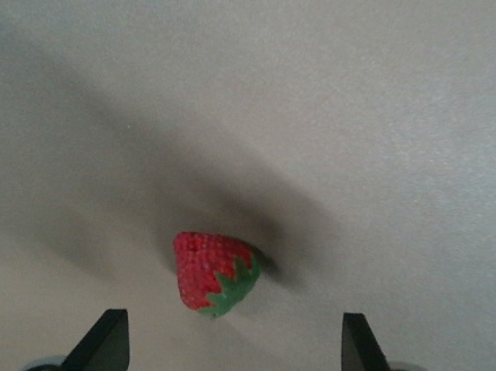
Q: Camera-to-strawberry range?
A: Close to 16.1 centimetres.
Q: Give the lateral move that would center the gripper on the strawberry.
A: About 0.6 centimetres left, I think.
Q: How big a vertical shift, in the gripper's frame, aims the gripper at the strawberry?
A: Estimate: 3.0 centimetres up.
